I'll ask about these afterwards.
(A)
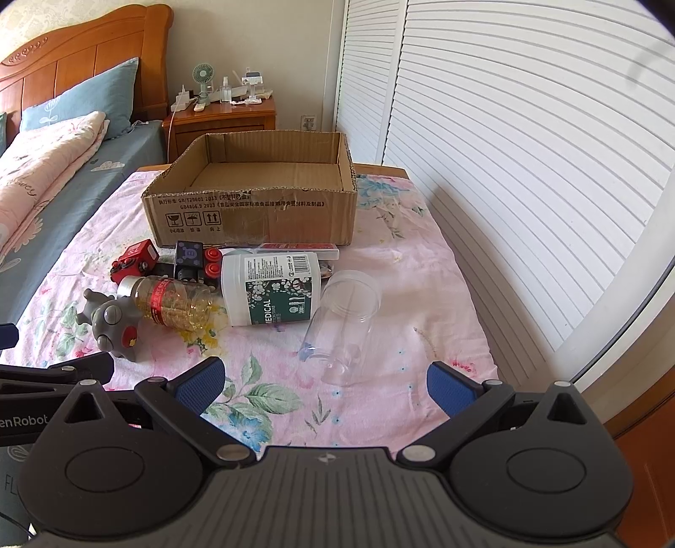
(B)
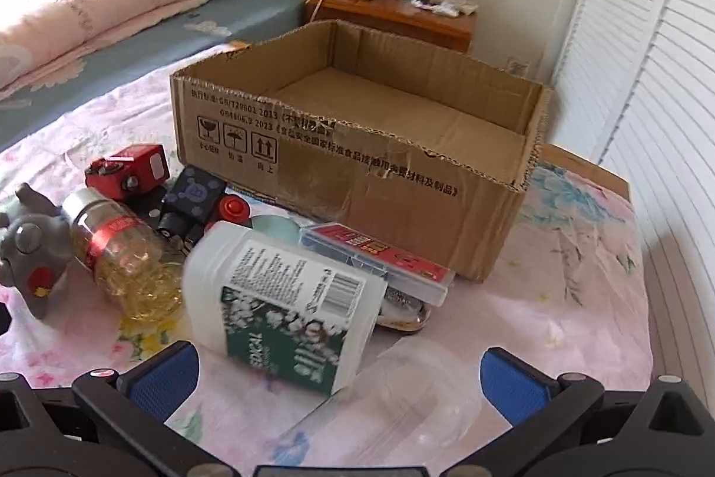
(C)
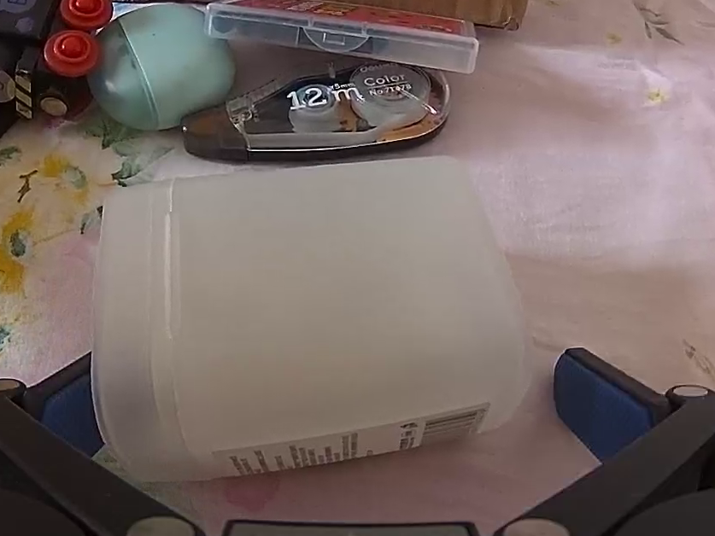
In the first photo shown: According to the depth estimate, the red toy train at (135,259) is 30.3 cm from the camera.
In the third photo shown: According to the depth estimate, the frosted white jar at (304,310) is 11.8 cm from the camera.
